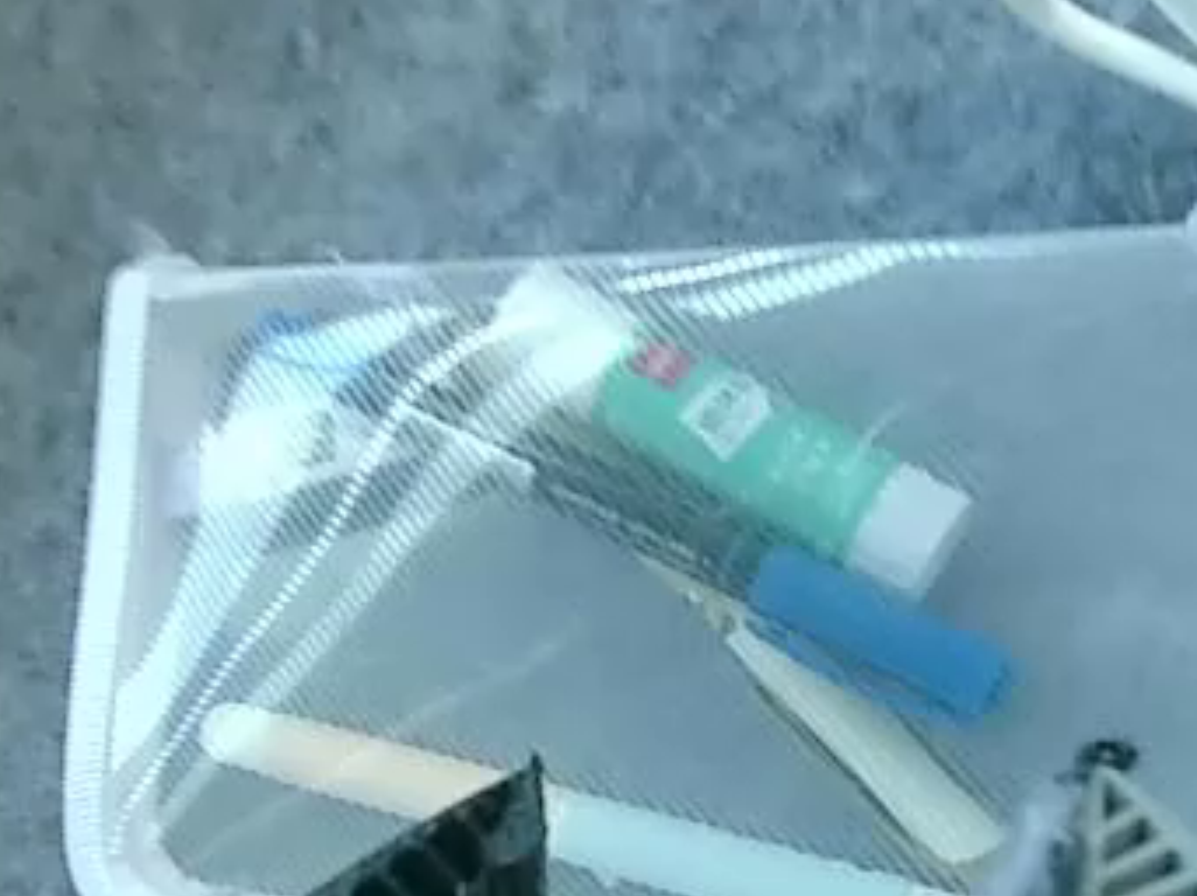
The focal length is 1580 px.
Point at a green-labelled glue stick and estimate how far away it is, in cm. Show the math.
Location: (796, 470)
Edges: (499, 310), (946, 552)
Apparent span = sqrt((946 - 499)^2 + (552 - 310)^2) = 508 px
Real span ≈ 9.2 cm
Distance from the camera = focal length * real span / apparent span = 1580 * 9.2 / 508 = 28.6 cm
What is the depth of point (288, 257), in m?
0.306
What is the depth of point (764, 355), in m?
0.269
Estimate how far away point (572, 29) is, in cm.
28.9
